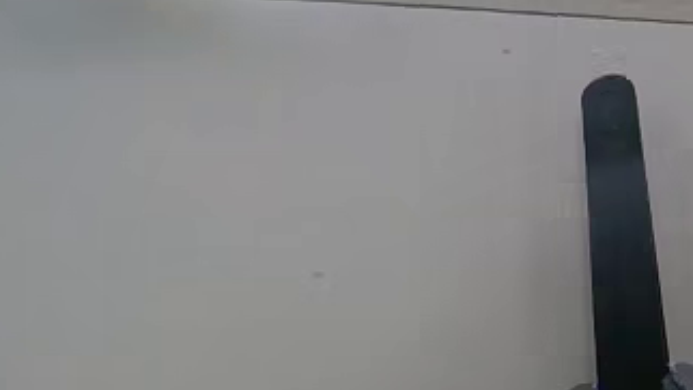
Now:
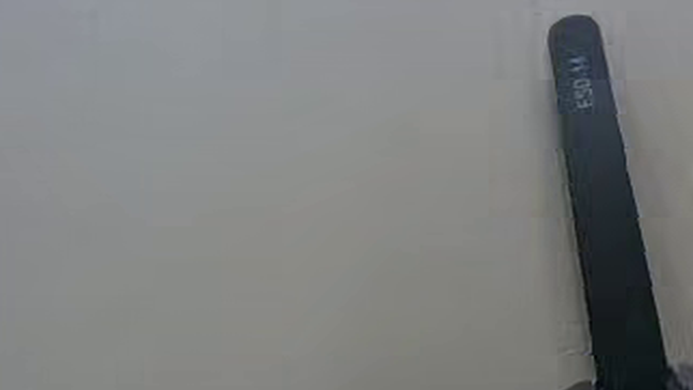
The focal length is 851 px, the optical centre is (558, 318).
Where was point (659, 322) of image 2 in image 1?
moved
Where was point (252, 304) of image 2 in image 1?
out of view
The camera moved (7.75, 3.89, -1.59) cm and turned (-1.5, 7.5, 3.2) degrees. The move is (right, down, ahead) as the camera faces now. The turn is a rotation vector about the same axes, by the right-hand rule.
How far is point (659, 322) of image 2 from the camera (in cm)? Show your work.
Match in image 1: it moved, so can't triangulate
Depth ≈ 10.8 cm
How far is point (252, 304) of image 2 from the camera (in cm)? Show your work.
Match in image 1: out of view, so can't triangulate
Depth ≈ 11.2 cm
